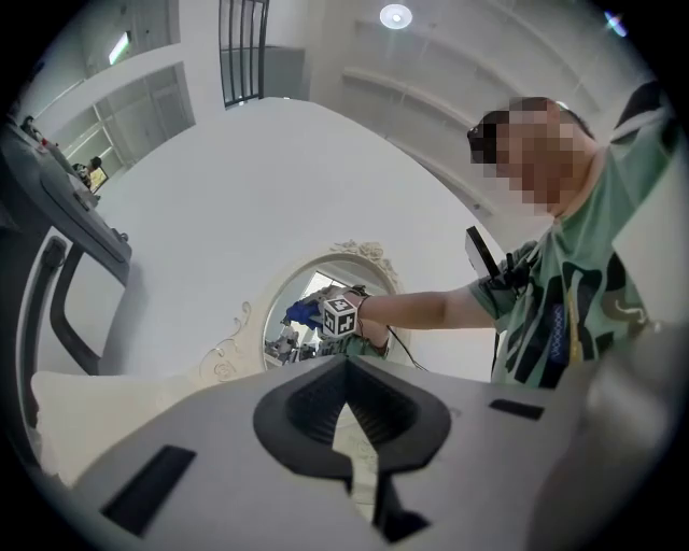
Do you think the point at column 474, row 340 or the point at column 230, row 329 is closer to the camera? The point at column 230, row 329.
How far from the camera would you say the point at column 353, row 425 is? 0.395 m.
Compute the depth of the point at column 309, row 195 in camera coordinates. 0.731 m.
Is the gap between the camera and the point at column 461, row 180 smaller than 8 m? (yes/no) Yes.
